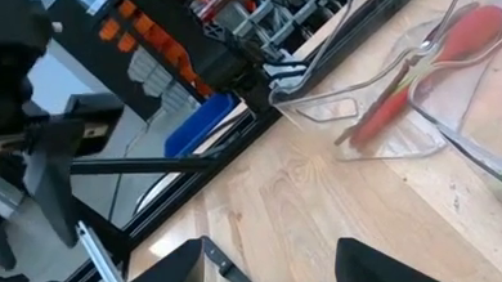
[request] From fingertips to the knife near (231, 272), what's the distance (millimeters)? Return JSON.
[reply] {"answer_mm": 380}
